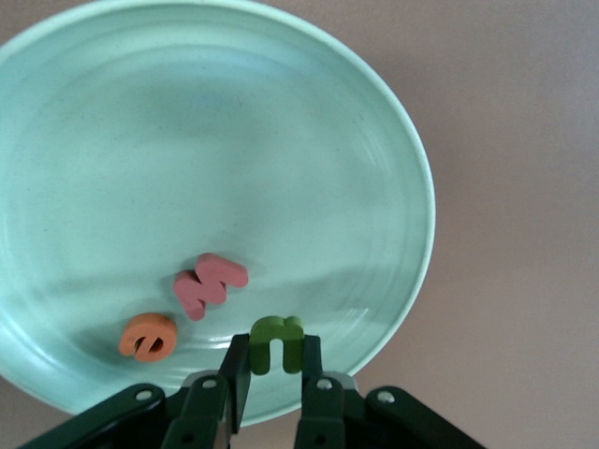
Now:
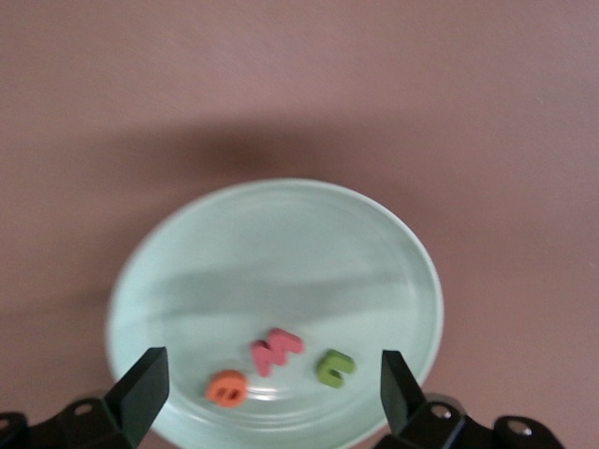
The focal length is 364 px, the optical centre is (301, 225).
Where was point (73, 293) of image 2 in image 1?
out of view
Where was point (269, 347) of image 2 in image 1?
[200, 280]
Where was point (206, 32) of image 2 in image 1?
out of view
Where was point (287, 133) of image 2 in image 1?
out of view
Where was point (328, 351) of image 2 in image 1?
[283, 284]
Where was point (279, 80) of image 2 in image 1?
out of view
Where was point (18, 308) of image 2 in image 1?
out of view
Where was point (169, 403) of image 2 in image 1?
[64, 360]
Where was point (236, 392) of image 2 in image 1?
[159, 342]
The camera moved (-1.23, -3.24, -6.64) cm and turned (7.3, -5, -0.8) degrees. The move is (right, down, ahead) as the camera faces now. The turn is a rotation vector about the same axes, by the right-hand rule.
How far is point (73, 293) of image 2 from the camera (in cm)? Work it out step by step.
Same point in image 1: out of view, so can't triangulate
Depth by eye ≈ 21.8 cm
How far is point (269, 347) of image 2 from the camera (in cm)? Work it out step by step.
Same point in image 1: (200, 280)
Lens distortion: small
Without the rotation = (200, 280) rotated by (-7.3, 5, 0.8) degrees = (230, 326)
Parallax in x = 230 - 269 = -39 px
Pixels from centre = 230 - 301 = -71 px
Depth = (focal length · move right - pixels from centre · move ahead) / parallax = (364 · (-1.23) - (-71) · (-6.64)) / (-39) = (-447.72 - 471.44) / (-39) = -919.16 / (-39) = 23.6 cm
